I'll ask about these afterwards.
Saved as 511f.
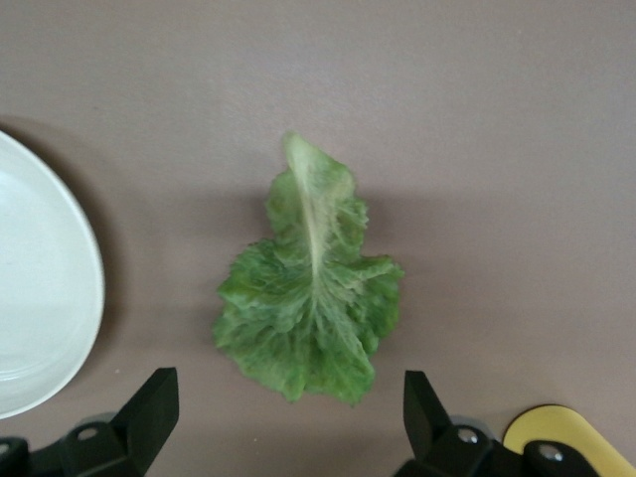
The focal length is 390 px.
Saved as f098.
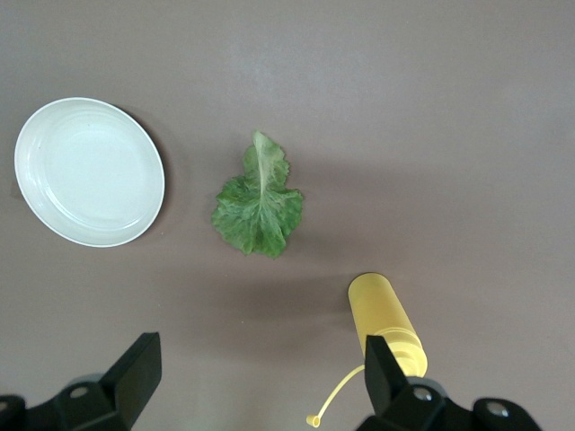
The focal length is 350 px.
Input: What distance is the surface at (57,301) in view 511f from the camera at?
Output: 25.1 cm
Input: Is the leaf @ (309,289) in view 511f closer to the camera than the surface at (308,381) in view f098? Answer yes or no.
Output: yes
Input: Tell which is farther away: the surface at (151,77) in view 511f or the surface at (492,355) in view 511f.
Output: the surface at (492,355) in view 511f
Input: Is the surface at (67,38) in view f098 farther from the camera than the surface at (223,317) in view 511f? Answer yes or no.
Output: yes
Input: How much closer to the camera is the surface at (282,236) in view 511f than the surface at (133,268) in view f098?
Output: 27.5 cm
